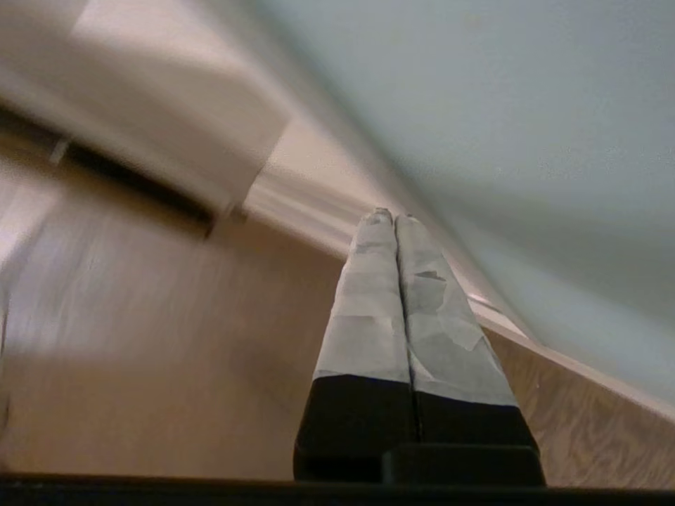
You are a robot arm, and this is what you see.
[request] Guess how far the surface at (x=60, y=85) is from the lens.
(1) 135.9 centimetres
(2) 18.9 centimetres
(3) 70.4 centimetres
(4) 36.4 centimetres
[reply] 3
[request] Are the camera and the surface at (x=203, y=383) separated by more than 80 centimetres?
(1) No
(2) Yes
[reply] 2
[request] Of the surface at (x=31, y=81) and the surface at (x=297, y=192), which has the smaller depth?
(1) the surface at (x=297, y=192)
(2) the surface at (x=31, y=81)
[reply] 2
[request] Estimate the distance that separates the surface at (x=203, y=383) and the surface at (x=60, y=85).
(1) 69.0 centimetres
(2) 38.8 centimetres
[reply] 1
[request] If I'm looking through this camera, how far away is the surface at (x=16, y=436)?
(1) 63.6 centimetres
(2) 29.7 centimetres
(3) 136.2 centimetres
[reply] 3
[request] Can you tell how far the surface at (x=74, y=462) is from the camera?
(1) 22.5 centimetres
(2) 39.4 centimetres
(3) 121.6 centimetres
(4) 69.2 centimetres
[reply] 3
[request] the depth at the surface at (x=84, y=68)?
(1) 8.7 centimetres
(2) 35.3 centimetres
(3) 17.5 centimetres
(4) 71.3 centimetres
[reply] 4
